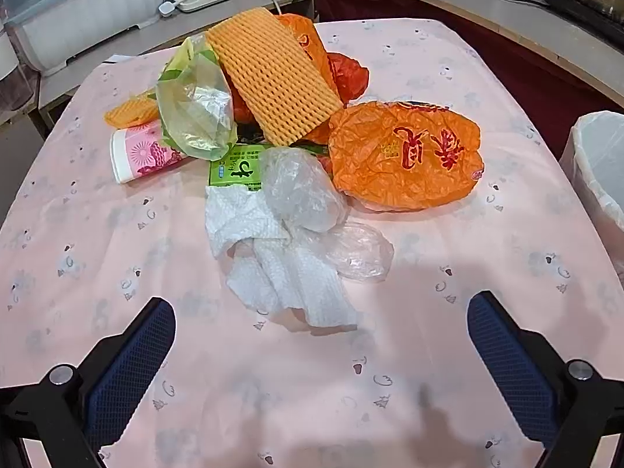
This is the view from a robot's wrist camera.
The span of the orange plastic bag at (399,156) from edge to edge is 8.9 cm.
Between the pink patterned cloth at (276,440) and the orange plastic bag at (399,156), the object deeper in the scene is the orange plastic bag.
As the crow flies, the pink patterned cloth at (276,440) to the orange plastic bag at (399,156) is 23.6 cm.
